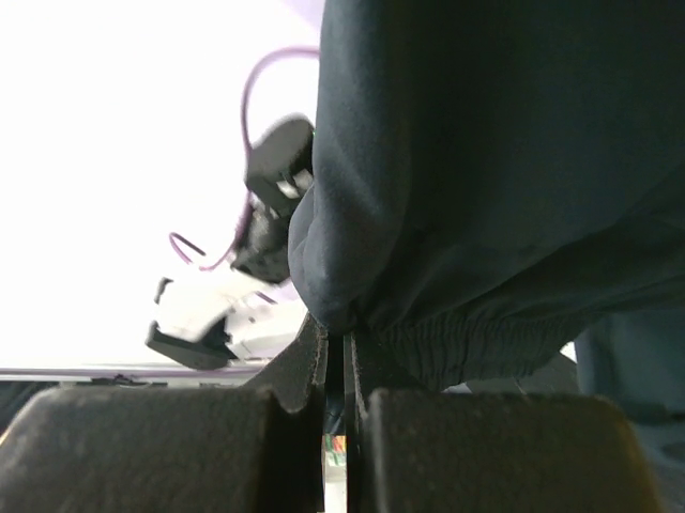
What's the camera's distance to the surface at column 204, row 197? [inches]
31.3 inches

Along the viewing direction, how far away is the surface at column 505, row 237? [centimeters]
16.1 centimeters

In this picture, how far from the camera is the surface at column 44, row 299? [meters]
0.799 meters

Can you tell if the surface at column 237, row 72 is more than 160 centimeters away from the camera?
nope

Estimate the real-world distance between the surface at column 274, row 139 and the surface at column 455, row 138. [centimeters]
21.2 centimeters

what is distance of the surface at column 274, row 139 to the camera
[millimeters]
329 millimeters

